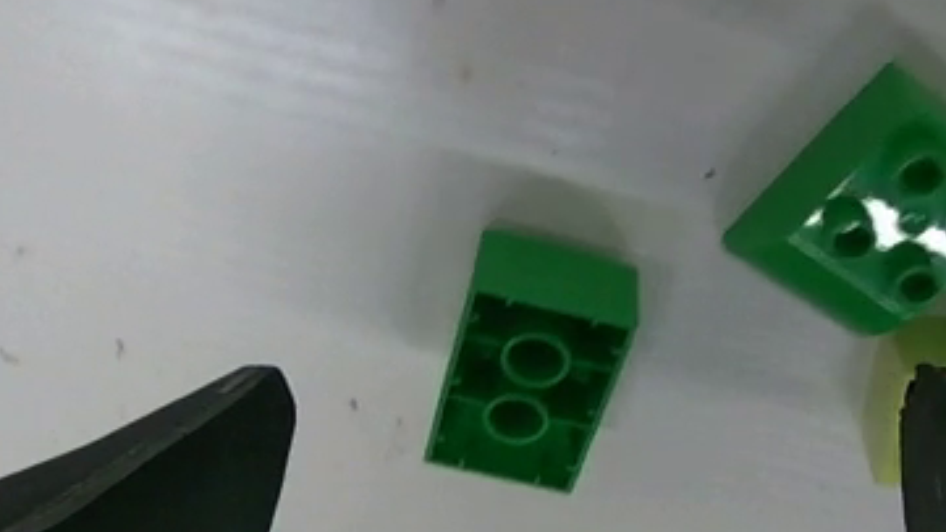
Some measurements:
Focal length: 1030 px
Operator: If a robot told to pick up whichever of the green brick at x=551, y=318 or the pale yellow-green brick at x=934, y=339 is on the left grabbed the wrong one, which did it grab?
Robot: the pale yellow-green brick
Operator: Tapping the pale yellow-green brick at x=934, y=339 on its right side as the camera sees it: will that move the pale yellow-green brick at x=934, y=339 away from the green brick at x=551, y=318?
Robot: no
